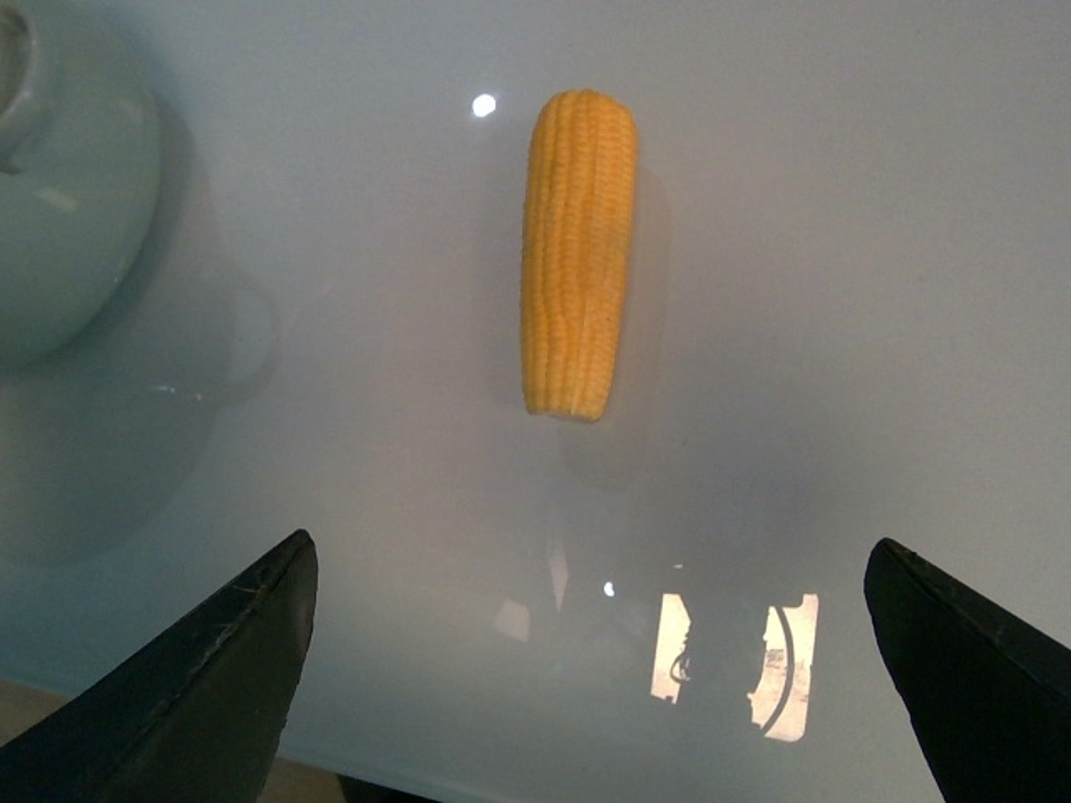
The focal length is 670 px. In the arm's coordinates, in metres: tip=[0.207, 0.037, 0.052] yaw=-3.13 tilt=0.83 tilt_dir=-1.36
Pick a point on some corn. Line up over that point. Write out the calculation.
Corn: at (581, 158)
Going straight down, the gripper lands at: (649, 588)
Offset right in the image ≈ -0.018 m
Offset up in the image ≈ 0.169 m
Image right, in the arm's axes = (cos(yaw), sin(yaw)) = (cos(-3.13), sin(-3.13)) = (-1.000, -0.012)
Image up, in the arm's axes = (-sin(yaw), cos(yaw)) = (0.012, -1.000)
Move = offset right · image right + offset up · image up = -0.018 · (-1.000, -0.012) + 0.169 · (0.012, -1.000) = (0.020, -0.169) m
Target = tip + move = (0.207, 0.037) + (0.020, -0.169) = (0.227, -0.132) m
Length of the move = √(0.020² + (-0.169)²) = 0.170 m
Lined up to begin with (within 0.02 m)? 0.170 ≥ 0.02, so no
